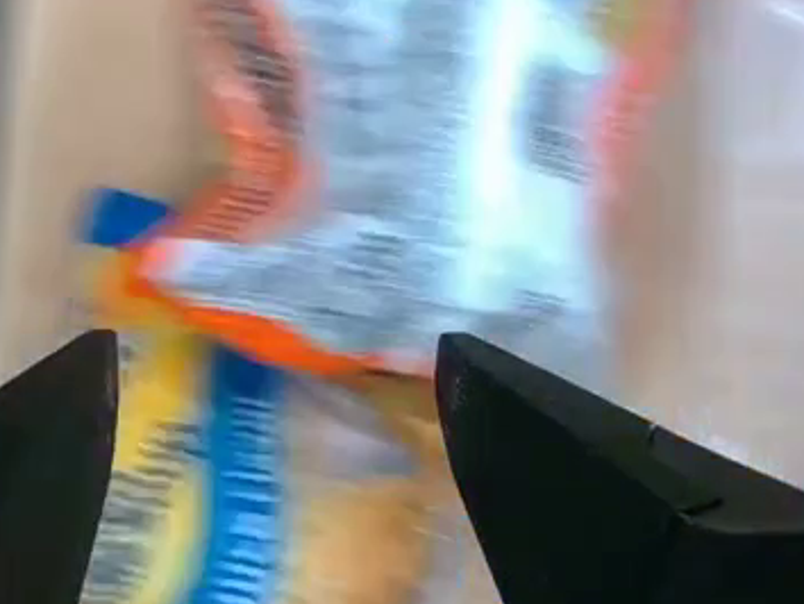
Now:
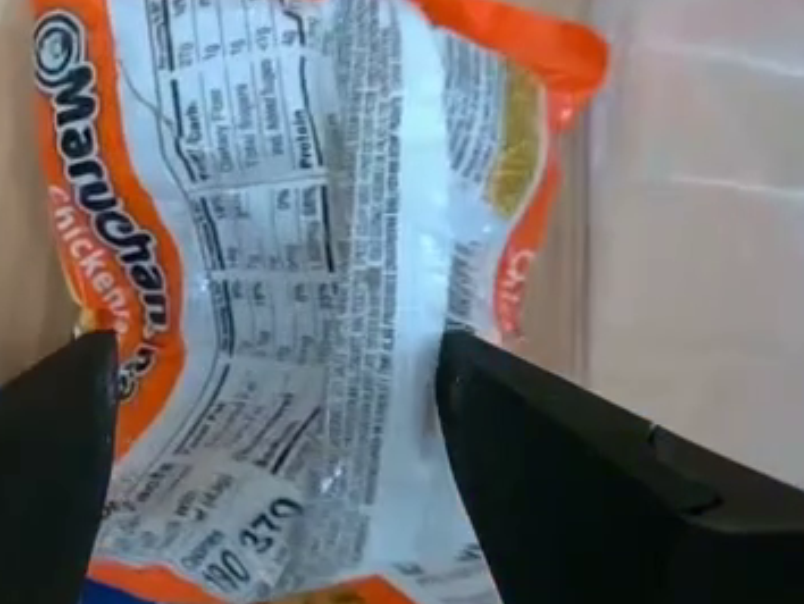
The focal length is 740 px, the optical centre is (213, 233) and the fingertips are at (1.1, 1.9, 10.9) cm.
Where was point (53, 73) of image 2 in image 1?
out of view
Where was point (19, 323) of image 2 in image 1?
[176, 141]
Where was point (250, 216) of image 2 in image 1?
[368, 45]
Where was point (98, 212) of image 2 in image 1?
[241, 46]
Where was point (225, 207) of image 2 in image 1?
[351, 34]
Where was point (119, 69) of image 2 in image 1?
out of view
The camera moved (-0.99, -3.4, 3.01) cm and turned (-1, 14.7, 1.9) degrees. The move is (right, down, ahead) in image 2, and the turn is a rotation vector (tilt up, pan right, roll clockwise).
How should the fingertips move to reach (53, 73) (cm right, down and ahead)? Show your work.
Match in image 1: out of view, so can't triangulate
Depth by eye ≈ 12.8 cm
Right of the camera = (x − centre x) × depth ÷ focal length = (53 − 213) × 12.8 ÷ 740 = -2.8 cm
Down from the camera = (y − centre y) × depth ÷ focal length = (73 − 233) × 12.8 ÷ 740 = -2.8 cm
From the fingertips = (right, down, depth) − fingertips = (-2.8, -2.8, 12.8) − (1.1, 1.9, 10.9) = (-3.9, -4.7, 1.9) cm
Between the fingers? no
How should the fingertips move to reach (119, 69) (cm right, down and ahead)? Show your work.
Match in image 1: out of view, so can't triangulate
Depth by eye ≈ 12.5 cm
Right of the camera = (x − centre x) × depth ÷ focal length = (119 − 213) × 12.5 ÷ 740 = -1.6 cm
Down from the camera = (y − centre y) × depth ÷ focal length = (69 − 233) × 12.5 ÷ 740 = -2.8 cm
From the fingertips = (right, down, depth) − fingertips = (-1.6, -2.8, 12.5) − (1.1, 1.9, 10.9) = (-2.7, -4.7, 1.6) cm
Between the fingers? no
